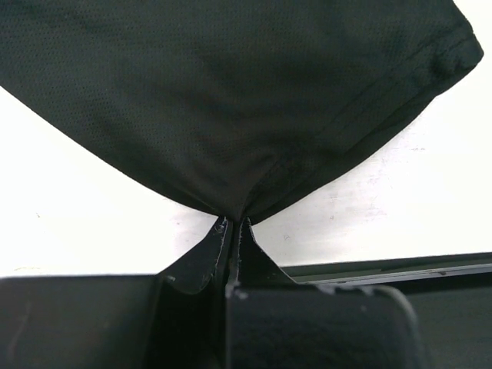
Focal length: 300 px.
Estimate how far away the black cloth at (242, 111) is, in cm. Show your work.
Real span ≈ 16.1 cm
Edge pixels: (34, 111), (420, 111)
Span in the image = 420 - 34 = 386 px
Distance = focal length * real span / span in the image = 300 * 16.1 / 386 = 12.5 cm
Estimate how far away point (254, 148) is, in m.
0.135
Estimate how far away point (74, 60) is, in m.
0.120
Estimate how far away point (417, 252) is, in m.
0.158
